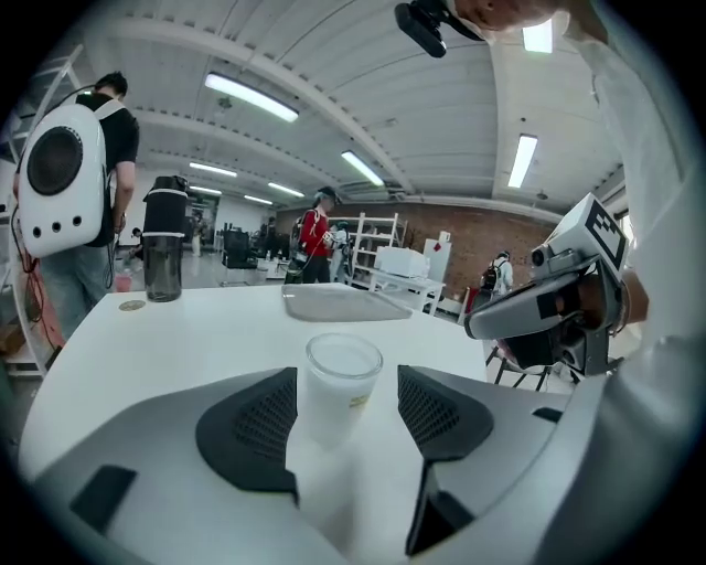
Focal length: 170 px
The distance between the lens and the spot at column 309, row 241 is 1.614 m.
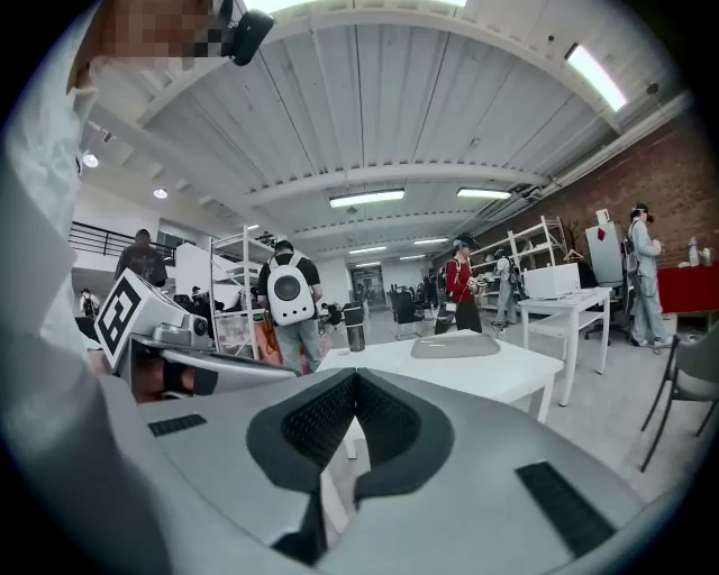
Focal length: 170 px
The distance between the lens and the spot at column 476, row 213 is 3.957 m.
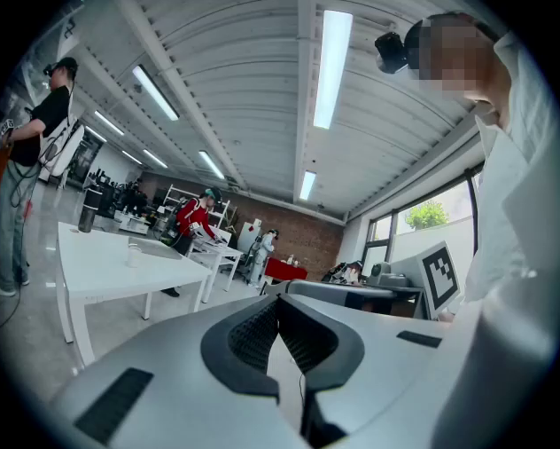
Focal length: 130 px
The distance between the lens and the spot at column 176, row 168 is 4.733 m.
